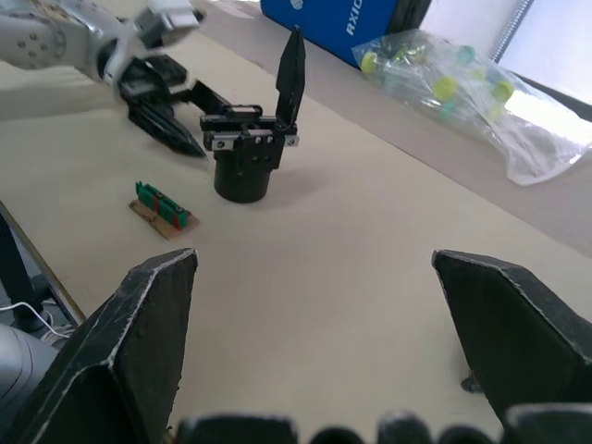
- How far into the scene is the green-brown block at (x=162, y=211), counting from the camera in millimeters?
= 267
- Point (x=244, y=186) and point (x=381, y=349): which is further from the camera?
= point (x=244, y=186)
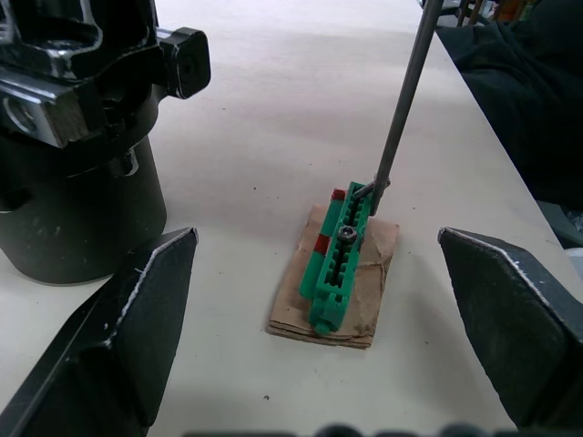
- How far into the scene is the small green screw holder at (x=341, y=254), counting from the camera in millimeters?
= 101
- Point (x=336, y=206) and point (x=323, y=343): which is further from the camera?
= point (x=336, y=206)
